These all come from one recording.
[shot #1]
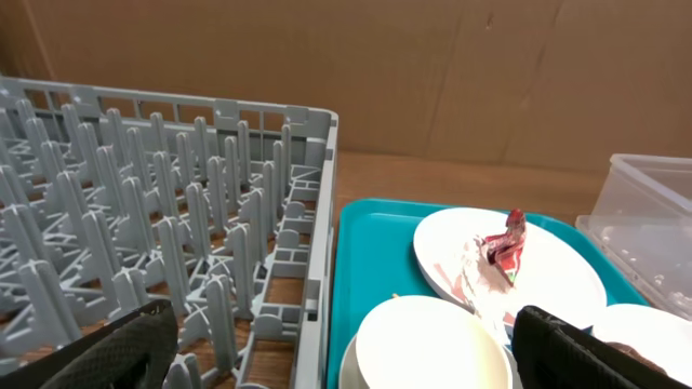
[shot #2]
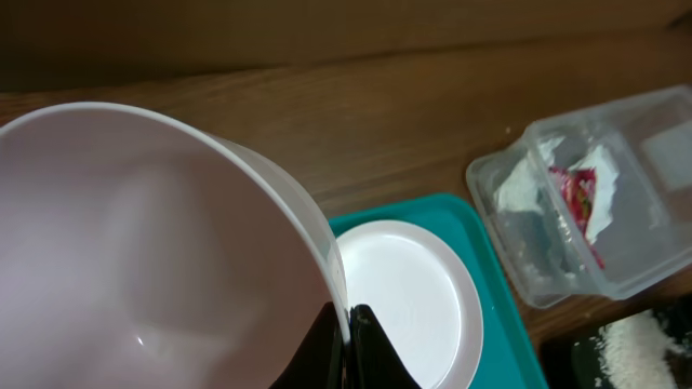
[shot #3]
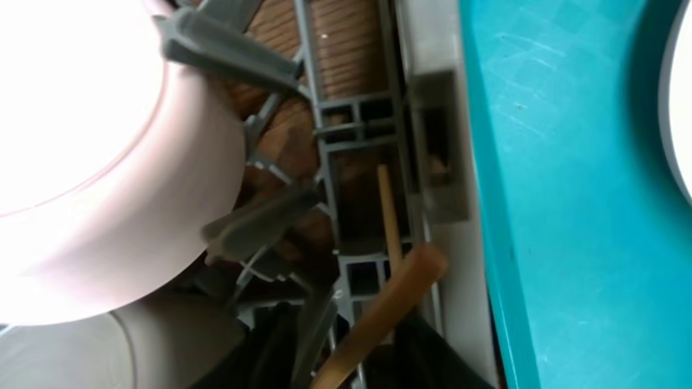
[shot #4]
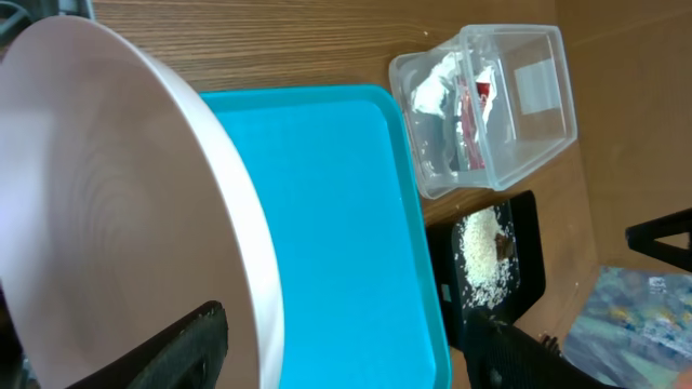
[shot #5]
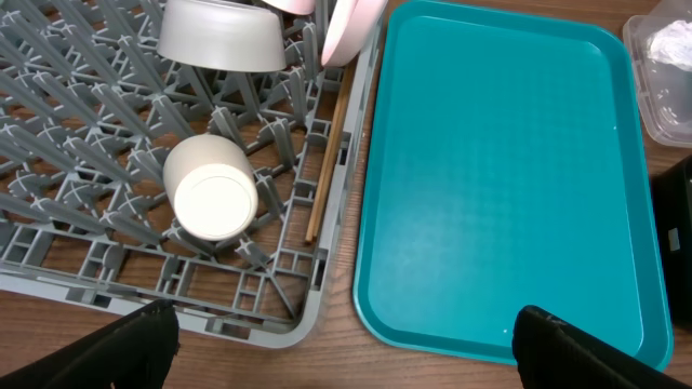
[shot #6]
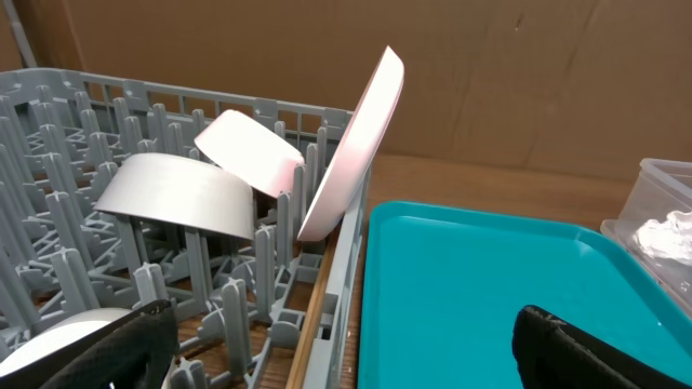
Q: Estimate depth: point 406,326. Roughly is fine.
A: 0.30 meters
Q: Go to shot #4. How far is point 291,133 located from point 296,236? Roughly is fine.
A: 0.10 meters
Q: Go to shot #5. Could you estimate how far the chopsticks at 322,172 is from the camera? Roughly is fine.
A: 0.34 meters
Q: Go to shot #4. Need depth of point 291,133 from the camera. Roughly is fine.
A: 0.34 meters
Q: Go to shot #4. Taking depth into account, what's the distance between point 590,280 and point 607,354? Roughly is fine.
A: 0.27 meters
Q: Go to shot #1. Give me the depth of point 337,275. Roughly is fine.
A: 0.33 meters
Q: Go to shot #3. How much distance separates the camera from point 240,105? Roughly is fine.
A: 0.17 meters
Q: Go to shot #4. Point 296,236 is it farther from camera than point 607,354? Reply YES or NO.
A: NO
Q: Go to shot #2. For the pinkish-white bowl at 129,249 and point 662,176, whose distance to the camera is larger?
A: point 662,176
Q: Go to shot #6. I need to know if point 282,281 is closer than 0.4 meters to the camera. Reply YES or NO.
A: YES
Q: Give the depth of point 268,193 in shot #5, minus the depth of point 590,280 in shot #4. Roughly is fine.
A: -0.64 meters
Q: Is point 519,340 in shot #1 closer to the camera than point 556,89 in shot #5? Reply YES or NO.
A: YES
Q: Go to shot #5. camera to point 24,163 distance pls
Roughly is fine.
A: 0.34 meters
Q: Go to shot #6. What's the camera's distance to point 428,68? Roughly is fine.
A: 0.55 meters
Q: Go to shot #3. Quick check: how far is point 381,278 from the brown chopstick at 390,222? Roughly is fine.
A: 0.03 meters
